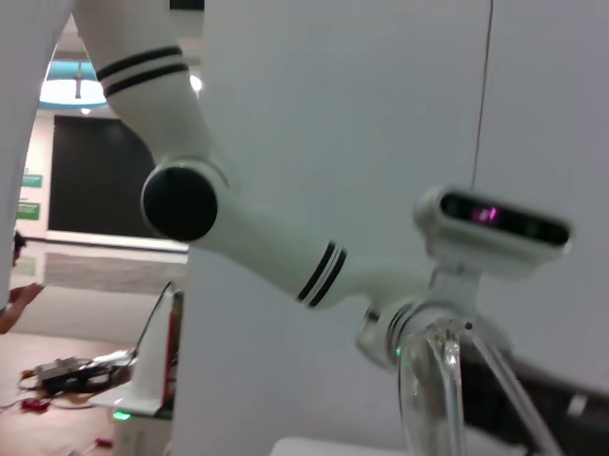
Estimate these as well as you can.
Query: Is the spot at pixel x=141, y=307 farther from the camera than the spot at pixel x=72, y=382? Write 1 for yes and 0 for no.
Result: 1
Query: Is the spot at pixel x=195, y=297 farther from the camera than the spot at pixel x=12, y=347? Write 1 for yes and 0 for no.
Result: 0
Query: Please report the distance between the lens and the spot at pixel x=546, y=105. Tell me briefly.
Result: It's 70.5 centimetres away.
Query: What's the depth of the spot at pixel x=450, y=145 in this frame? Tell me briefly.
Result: 72.6 centimetres or so.
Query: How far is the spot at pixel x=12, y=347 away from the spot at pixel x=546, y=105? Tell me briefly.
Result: ~301.9 centimetres
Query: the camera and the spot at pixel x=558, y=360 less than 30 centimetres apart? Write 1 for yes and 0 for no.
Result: 0
